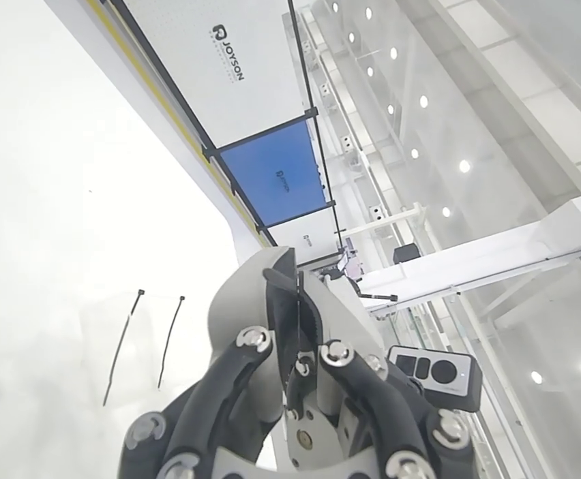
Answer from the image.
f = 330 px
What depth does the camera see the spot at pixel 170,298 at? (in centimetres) 40.6 cm
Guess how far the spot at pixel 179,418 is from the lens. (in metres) 0.076 m
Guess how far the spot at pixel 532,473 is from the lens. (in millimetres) 3572 mm
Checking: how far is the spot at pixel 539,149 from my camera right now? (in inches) 129.3 in
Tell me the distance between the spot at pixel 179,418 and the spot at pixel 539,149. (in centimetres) 429.1 cm
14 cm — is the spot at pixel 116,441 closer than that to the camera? Nope
